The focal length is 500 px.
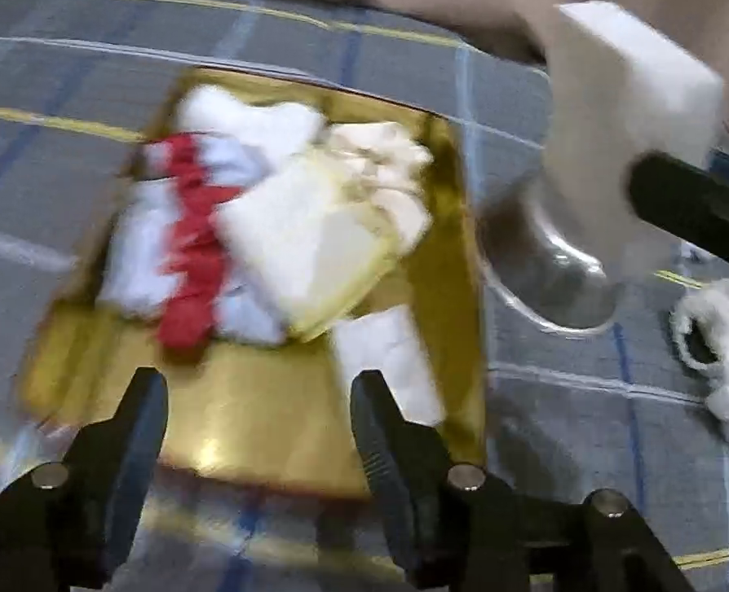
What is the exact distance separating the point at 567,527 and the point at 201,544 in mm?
156

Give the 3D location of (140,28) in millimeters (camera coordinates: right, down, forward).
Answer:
(-194, -241, 370)

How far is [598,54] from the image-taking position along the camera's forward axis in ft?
0.402

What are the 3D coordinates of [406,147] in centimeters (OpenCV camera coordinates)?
(2.8, -9.1, 30.2)

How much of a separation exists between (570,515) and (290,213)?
0.188m

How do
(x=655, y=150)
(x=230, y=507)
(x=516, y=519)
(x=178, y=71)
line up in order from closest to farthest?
1. (x=516, y=519)
2. (x=655, y=150)
3. (x=230, y=507)
4. (x=178, y=71)

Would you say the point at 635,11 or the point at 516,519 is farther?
the point at 635,11

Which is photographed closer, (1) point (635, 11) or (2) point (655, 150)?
(2) point (655, 150)

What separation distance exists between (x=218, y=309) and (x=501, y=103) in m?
0.332

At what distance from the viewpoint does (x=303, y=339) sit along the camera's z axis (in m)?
0.235

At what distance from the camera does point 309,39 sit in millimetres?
410

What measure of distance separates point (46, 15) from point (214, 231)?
1.173 ft

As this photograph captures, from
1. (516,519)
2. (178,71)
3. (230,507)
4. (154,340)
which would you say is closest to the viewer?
(516,519)

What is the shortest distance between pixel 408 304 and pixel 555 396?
0.102 m

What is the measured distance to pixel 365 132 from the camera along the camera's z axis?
29.9cm

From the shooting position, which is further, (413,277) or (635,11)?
(635,11)

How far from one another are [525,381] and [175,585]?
0.203 m

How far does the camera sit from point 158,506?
0.184m

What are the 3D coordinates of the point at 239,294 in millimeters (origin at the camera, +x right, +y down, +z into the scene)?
(-59, 0, 232)

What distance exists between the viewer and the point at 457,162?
0.933ft

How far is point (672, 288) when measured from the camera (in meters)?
0.354

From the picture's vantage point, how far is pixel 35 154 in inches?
10.50

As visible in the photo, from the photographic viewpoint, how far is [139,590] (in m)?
0.160
